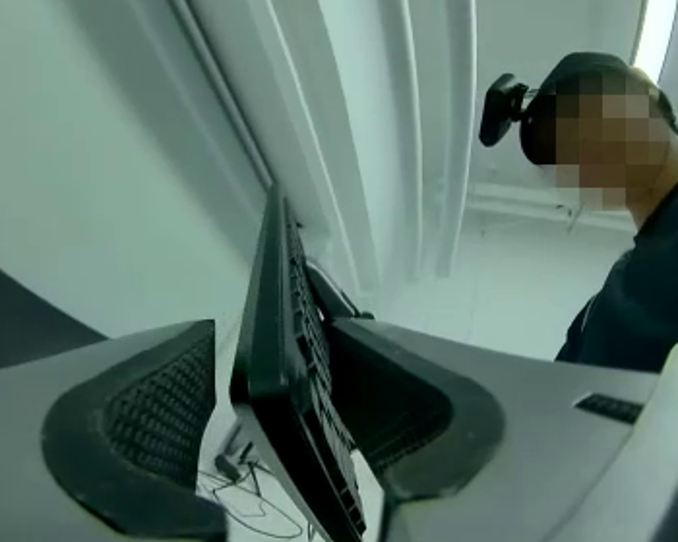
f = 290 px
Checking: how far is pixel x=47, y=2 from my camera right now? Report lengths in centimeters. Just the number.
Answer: 24.6
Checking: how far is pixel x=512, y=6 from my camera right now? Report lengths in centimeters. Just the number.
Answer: 106.3
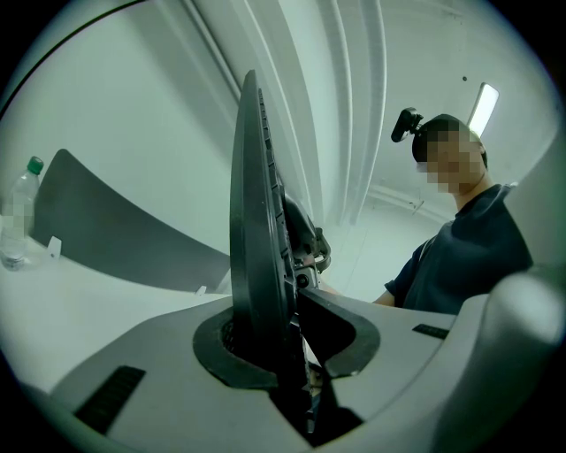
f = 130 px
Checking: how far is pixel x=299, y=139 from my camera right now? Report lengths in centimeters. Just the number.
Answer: 98.3
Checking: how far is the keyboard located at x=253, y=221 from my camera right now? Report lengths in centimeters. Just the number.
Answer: 8.8
